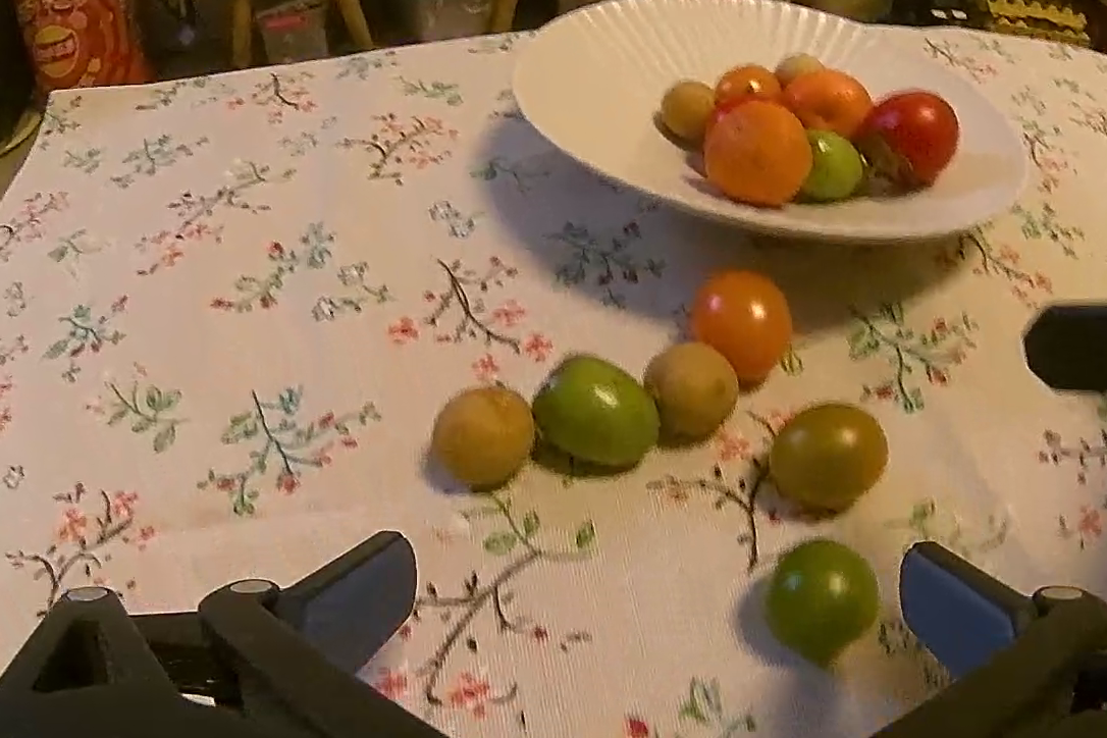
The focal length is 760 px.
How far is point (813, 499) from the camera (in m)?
0.19
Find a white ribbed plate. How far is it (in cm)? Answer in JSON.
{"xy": [592, 78], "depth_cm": 30.4}
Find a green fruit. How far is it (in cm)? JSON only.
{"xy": [592, 410], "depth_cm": 19.5}
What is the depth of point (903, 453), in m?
0.21
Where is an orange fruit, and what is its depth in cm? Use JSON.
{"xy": [757, 152], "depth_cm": 24.3}
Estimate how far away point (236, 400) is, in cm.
21.0
